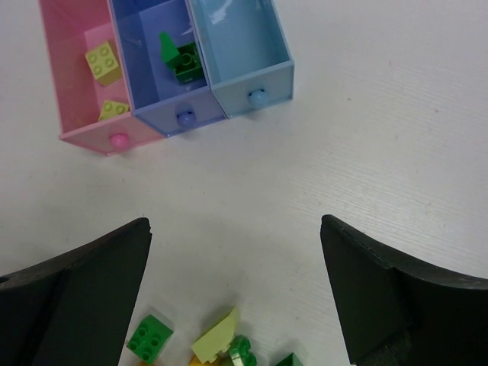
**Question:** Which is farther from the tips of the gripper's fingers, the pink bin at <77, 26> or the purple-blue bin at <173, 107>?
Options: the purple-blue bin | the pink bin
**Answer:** the pink bin

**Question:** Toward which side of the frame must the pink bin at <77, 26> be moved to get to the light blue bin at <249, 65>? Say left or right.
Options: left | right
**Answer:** right

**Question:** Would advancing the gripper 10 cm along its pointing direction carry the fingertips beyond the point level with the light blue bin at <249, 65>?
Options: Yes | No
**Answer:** No

